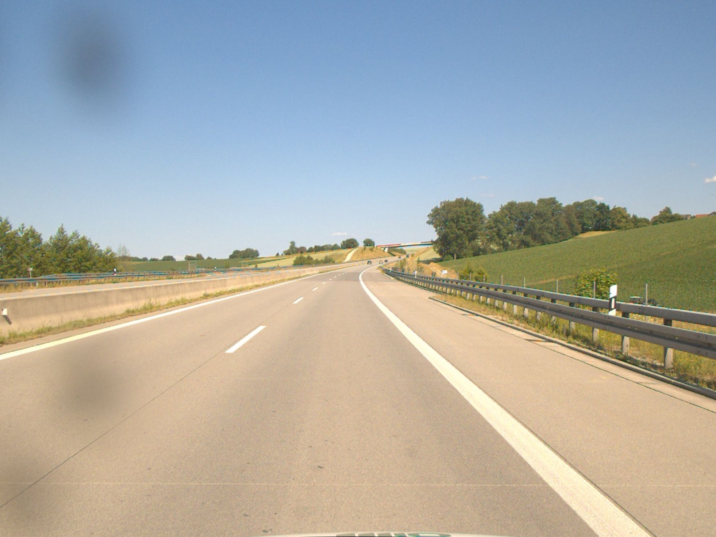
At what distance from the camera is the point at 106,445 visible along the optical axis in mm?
6175

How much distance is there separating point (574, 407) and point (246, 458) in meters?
3.97

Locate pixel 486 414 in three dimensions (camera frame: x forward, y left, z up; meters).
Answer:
(7.65, -1.35, -1.47)

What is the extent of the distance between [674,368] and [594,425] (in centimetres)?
459

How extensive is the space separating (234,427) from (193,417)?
2.40ft

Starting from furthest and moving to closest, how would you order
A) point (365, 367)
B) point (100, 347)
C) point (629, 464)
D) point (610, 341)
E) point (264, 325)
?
point (264, 325) → point (610, 341) → point (100, 347) → point (365, 367) → point (629, 464)

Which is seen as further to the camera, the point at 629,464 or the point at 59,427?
the point at 59,427

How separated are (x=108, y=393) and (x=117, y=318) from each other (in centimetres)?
1249

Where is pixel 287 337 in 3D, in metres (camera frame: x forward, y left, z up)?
(15.94, 1.56, -1.44)

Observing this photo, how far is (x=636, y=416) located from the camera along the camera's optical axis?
7660 mm

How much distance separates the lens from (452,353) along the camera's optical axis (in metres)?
13.1

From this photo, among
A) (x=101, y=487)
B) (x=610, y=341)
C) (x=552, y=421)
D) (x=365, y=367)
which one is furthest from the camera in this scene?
(x=610, y=341)

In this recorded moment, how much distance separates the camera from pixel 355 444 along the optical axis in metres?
6.24

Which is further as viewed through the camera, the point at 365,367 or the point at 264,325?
the point at 264,325

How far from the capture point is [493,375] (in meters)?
10.5

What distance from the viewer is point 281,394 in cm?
872

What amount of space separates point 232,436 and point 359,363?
532 cm

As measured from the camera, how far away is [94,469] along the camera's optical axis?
5.44 meters

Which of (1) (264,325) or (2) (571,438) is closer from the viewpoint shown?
(2) (571,438)

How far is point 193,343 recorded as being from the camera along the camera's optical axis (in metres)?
14.5

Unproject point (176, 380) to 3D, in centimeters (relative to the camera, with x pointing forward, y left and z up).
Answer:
(966, 243, -143)

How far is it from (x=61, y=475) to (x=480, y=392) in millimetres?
5287

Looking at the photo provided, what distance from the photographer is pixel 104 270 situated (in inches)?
2896
